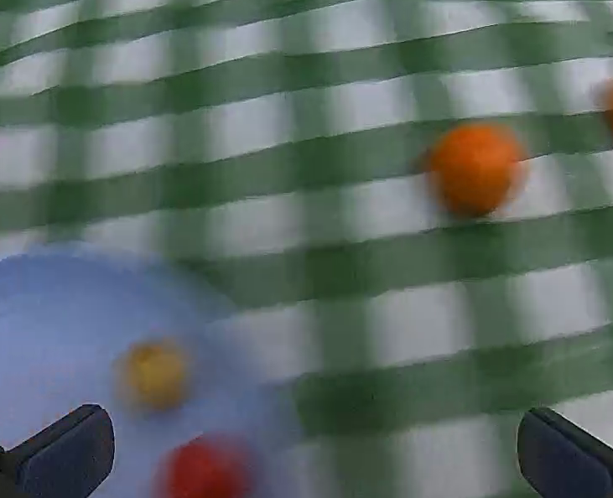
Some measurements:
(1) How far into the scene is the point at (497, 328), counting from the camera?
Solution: The depth is 23 cm.
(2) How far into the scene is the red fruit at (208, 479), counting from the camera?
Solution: The depth is 19 cm.
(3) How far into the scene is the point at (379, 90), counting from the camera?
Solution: The depth is 30 cm.
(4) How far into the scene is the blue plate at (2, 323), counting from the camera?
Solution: The depth is 24 cm.
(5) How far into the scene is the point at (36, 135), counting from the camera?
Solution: The depth is 30 cm.
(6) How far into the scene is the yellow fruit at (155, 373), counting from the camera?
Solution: The depth is 22 cm.
